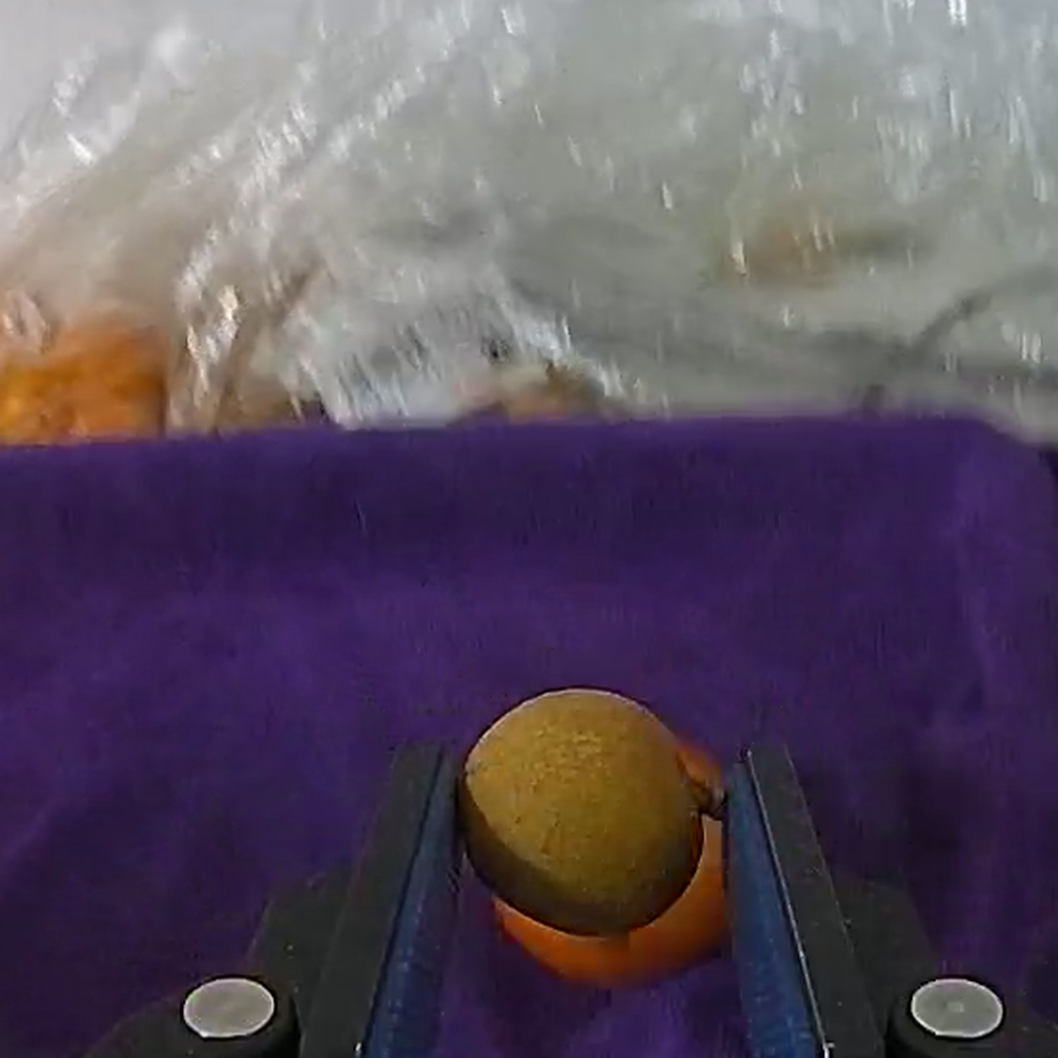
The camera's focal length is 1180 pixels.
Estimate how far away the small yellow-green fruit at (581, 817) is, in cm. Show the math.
Actual size: about 2.6 cm
Opposite edges: (581, 689), (581, 934)
Size in pixels = 934 - 689 = 245 px
Depth = focal length * actual size / size in pixels = 1180 * 2.6 / 245 = 12.5 cm
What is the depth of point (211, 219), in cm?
33.9
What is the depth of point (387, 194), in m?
0.314
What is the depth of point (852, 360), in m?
0.286
